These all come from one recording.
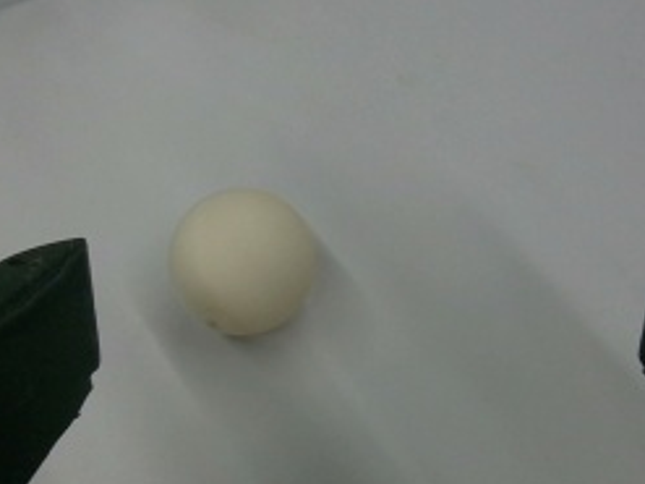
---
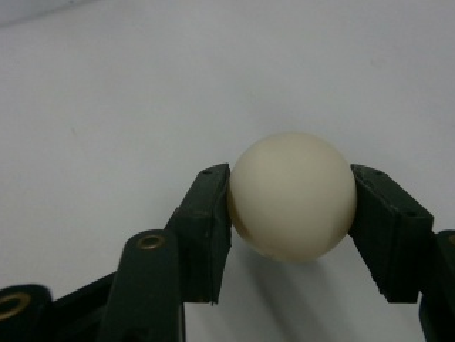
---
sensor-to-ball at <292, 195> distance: 8 cm.
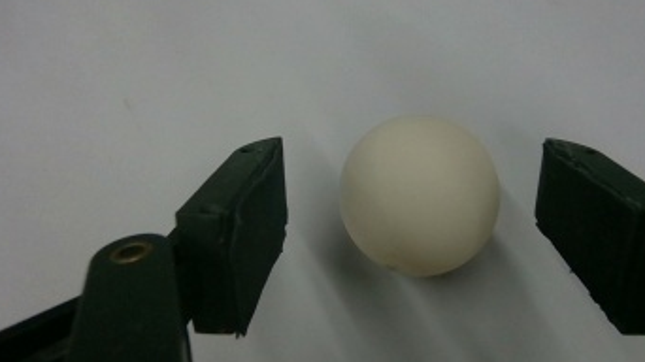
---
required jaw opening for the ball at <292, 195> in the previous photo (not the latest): 4 cm.
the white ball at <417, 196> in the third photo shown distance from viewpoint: 9 cm.
